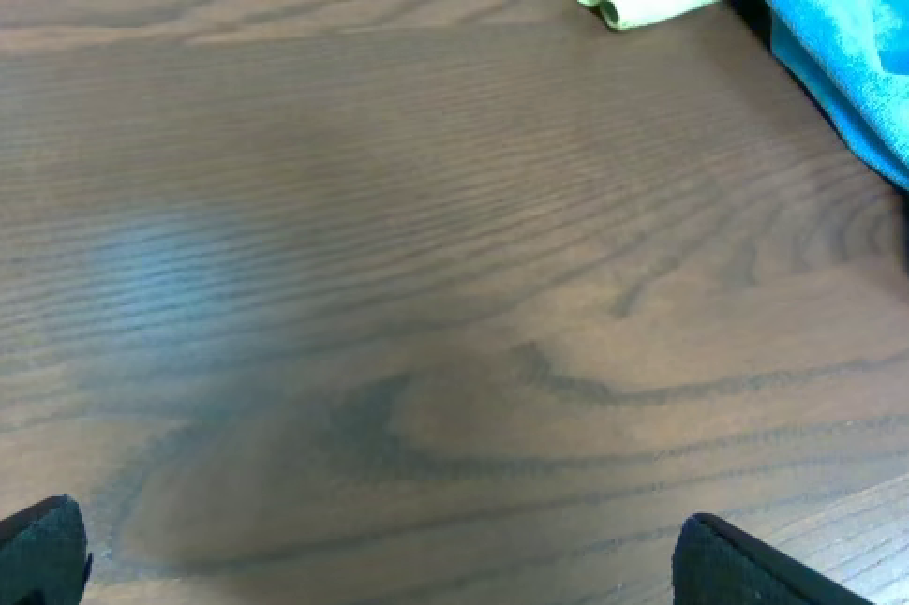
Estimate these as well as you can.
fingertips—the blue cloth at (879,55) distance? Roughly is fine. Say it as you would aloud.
Four hundred seven millimetres
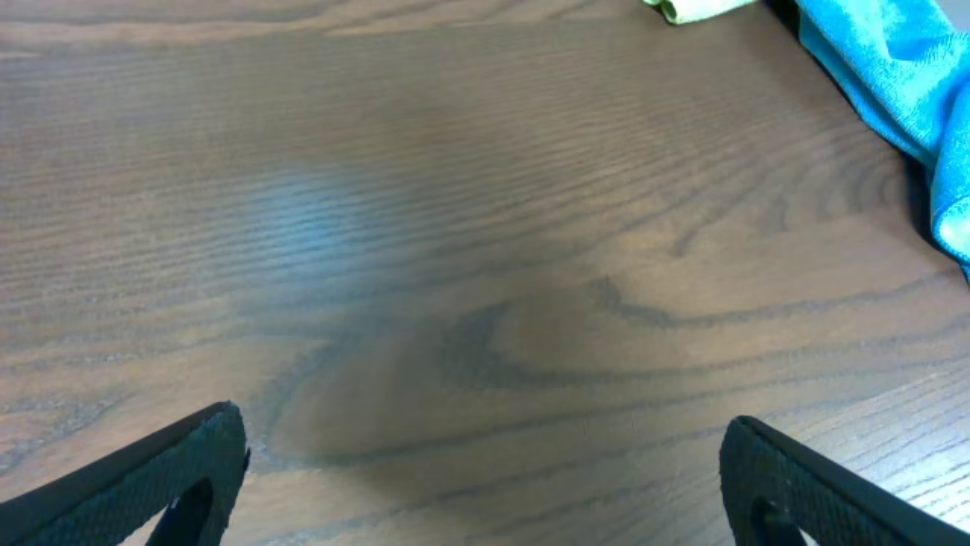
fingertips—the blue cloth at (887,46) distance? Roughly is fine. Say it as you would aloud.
Four hundred five millimetres
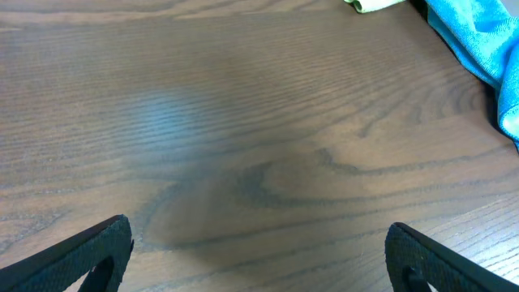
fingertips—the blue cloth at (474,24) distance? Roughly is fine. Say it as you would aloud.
Four hundred seven millimetres
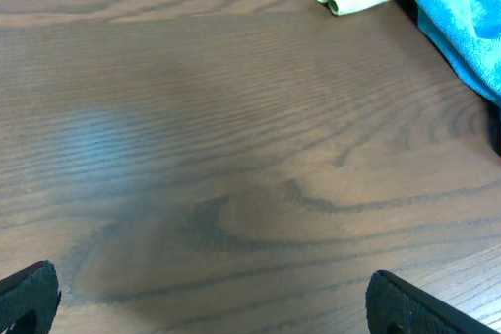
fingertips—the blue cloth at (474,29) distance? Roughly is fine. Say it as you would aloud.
Four hundred five millimetres
